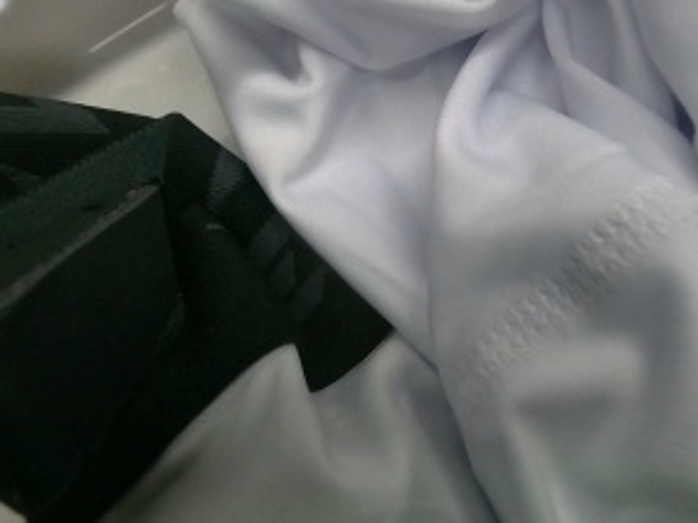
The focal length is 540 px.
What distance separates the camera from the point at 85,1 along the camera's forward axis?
0.345 ft

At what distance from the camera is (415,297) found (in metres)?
0.07

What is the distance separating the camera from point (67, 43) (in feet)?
0.37

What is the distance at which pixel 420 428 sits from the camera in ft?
0.24

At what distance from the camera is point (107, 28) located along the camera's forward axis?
0.11 metres

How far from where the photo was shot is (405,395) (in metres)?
0.07

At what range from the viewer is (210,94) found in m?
0.11

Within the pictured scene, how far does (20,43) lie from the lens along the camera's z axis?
10.7cm

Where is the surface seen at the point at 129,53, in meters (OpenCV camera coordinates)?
(-0.045, -0.044, 0.116)

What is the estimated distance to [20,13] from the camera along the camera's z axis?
0.333ft
